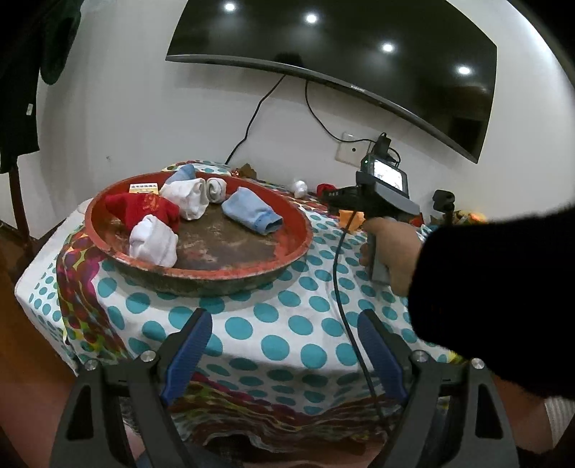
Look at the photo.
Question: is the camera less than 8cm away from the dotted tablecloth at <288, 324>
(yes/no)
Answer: no

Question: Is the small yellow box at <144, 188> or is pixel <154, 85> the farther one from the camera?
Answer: pixel <154, 85>

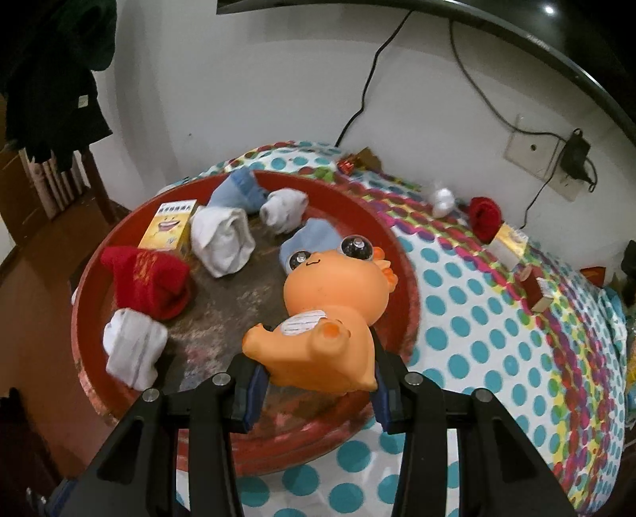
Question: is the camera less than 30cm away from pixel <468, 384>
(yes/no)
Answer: yes

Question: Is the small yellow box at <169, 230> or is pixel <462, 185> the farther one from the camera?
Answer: pixel <462, 185>

